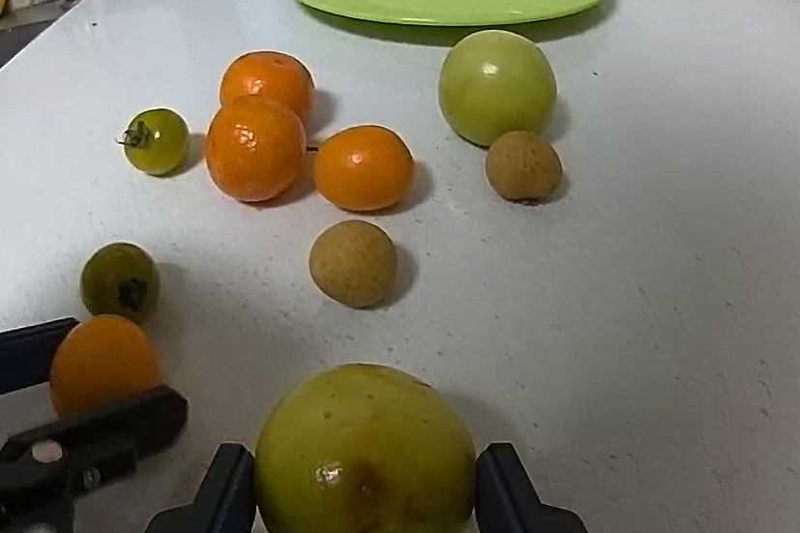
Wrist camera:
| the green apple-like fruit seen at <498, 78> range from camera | 21.6cm |
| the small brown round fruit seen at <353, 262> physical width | 2.8cm |
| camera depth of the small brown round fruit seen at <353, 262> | 18.2cm |
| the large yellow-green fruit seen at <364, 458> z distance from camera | 10.4cm |
